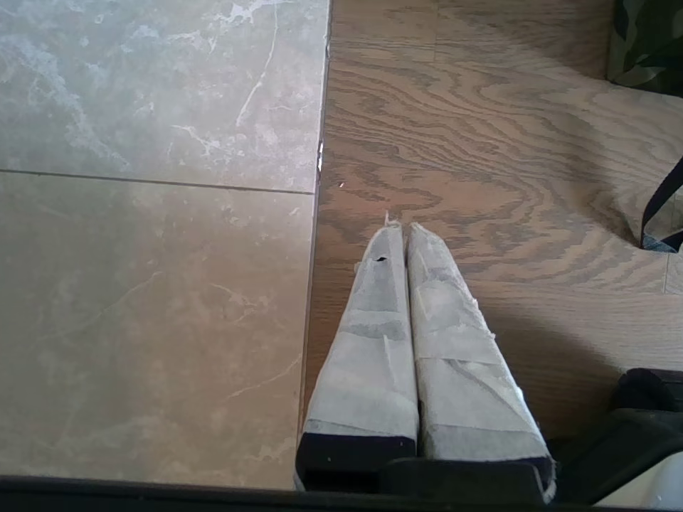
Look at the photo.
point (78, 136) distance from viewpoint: 586 mm
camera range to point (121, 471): 592 mm
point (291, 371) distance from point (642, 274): 452 mm
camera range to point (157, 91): 577 mm
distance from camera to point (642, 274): 544 mm
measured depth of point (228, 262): 576 mm
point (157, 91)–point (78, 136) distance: 115 mm
